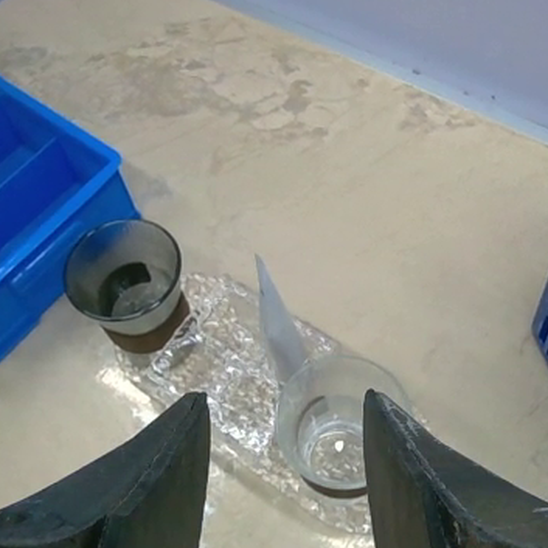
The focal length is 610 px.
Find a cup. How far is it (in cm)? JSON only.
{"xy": [124, 266], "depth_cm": 46.9}
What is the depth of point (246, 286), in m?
0.534
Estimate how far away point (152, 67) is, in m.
0.664
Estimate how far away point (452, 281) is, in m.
0.529
